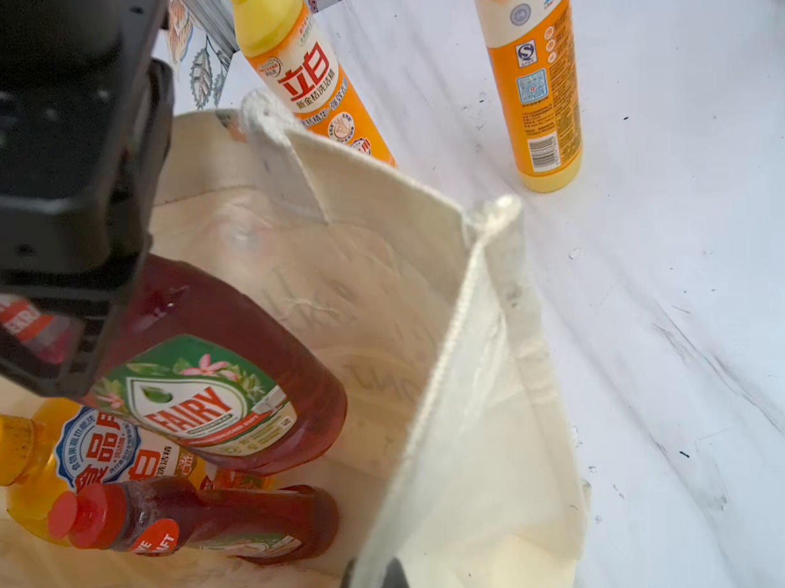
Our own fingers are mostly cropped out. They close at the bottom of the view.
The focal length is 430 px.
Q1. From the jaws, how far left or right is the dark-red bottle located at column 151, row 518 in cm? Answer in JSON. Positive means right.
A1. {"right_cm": -11.9}

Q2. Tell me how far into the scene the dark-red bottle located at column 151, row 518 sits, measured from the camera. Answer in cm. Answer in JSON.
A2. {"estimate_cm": 22.7}

